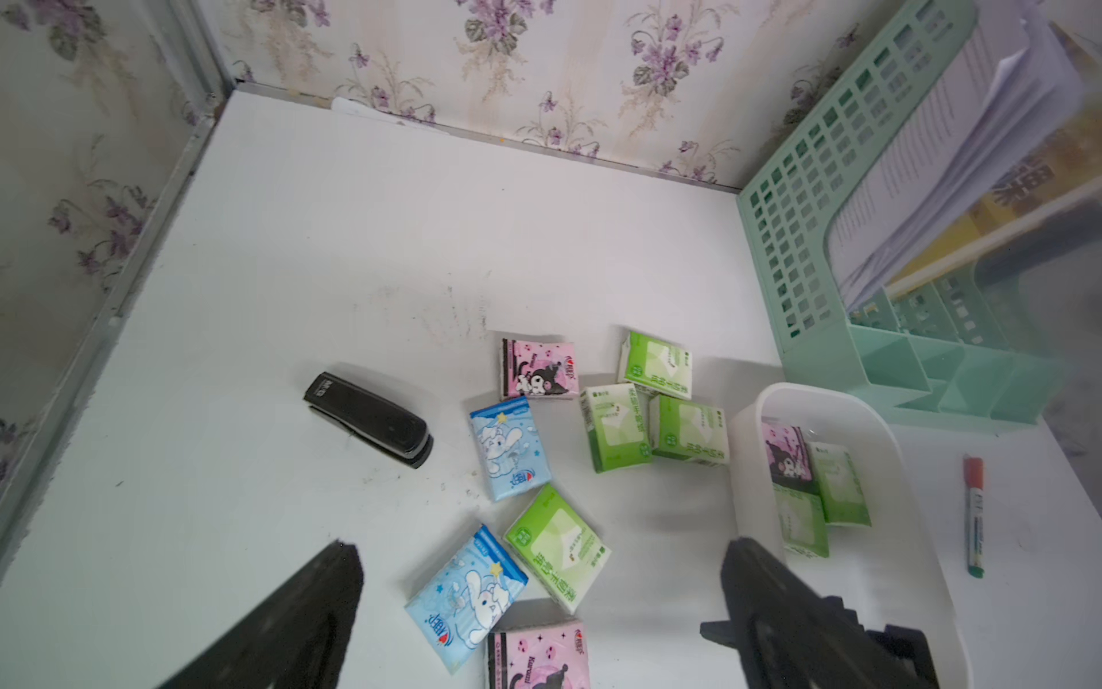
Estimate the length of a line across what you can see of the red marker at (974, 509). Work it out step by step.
Actual span: about 13.7 cm
Edge pixels: (974, 457), (974, 576)
Apparent span = 576 - 457 = 119 px
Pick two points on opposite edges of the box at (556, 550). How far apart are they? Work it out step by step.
Actual span: about 5.3 cm
Edge pixels: (534, 572), (586, 524)
Apparent span = sqrt((586 - 534)^2 + (572 - 524)^2) = 71 px
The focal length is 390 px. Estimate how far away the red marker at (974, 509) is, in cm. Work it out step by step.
Depth = focal length * actual span / apparent span = 390 * 13.7 / 119 = 44.9 cm
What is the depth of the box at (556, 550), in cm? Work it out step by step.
Depth = focal length * actual span / apparent span = 390 * 5.3 / 71 = 29.1 cm
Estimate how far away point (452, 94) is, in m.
0.509
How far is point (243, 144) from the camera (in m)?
0.427
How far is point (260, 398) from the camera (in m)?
0.327
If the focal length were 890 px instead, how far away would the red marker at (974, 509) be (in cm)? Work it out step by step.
Depth = focal length * actual span / apparent span = 890 * 13.7 / 119 = 102.5 cm
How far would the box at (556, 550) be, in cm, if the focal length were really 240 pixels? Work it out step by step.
Depth = focal length * actual span / apparent span = 240 * 5.3 / 71 = 17.9 cm
